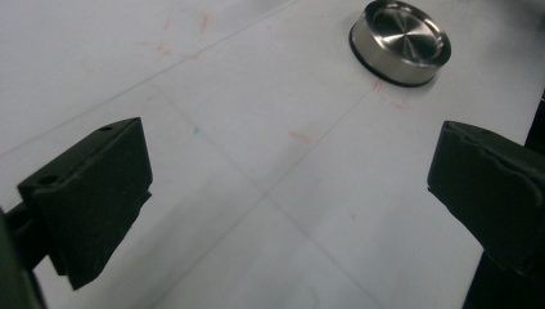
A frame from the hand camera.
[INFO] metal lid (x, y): 400,41
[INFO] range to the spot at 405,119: 189 millimeters
